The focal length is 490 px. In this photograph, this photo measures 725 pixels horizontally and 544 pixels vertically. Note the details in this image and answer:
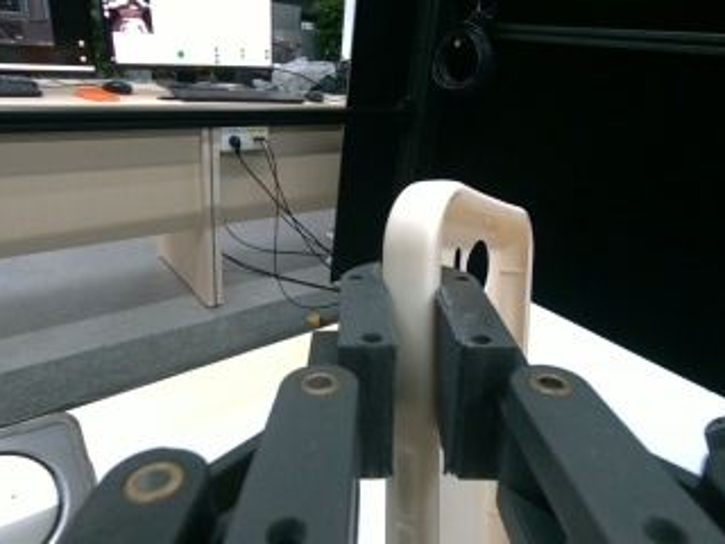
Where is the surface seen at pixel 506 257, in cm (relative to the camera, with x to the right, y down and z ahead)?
(5.8, -0.6, 19.7)

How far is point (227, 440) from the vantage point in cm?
40.6

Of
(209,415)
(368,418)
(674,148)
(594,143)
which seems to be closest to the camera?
(368,418)

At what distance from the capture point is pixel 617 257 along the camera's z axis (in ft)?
3.764

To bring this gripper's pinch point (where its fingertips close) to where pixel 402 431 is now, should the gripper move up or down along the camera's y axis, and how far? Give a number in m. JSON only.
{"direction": "down", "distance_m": 0.024}

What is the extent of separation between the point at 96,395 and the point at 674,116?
1.596 meters

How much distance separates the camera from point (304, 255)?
2.325 m

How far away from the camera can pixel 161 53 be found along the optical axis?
5.618 ft

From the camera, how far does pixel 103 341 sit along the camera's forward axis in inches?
63.51

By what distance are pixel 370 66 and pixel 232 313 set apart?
3.275ft

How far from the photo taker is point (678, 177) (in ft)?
3.361

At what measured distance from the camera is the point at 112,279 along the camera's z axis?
6.478 ft

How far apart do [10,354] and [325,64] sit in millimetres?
1525

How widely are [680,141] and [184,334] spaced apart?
1519mm

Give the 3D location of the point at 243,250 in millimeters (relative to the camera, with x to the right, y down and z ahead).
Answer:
(-557, -101, 2310)

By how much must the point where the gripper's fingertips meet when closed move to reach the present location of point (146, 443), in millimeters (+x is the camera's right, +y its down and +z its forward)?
(-196, 140, 309)

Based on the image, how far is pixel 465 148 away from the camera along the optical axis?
4.599ft

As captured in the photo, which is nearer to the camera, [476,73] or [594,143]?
[594,143]

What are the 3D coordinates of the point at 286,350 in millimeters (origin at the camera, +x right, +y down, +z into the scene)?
(-87, 90, 566)

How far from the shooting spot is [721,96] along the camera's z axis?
0.946 metres

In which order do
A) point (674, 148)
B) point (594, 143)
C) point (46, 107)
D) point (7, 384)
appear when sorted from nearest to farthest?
point (46, 107) → point (674, 148) → point (594, 143) → point (7, 384)

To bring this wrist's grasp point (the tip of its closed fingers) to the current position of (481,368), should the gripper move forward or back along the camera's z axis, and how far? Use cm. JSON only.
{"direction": "back", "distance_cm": 3.6}

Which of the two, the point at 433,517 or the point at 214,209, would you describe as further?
the point at 214,209

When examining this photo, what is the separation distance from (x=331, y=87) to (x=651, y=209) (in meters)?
1.272

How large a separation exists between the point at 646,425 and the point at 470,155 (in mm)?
1043

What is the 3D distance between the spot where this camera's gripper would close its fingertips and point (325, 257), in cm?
217.6
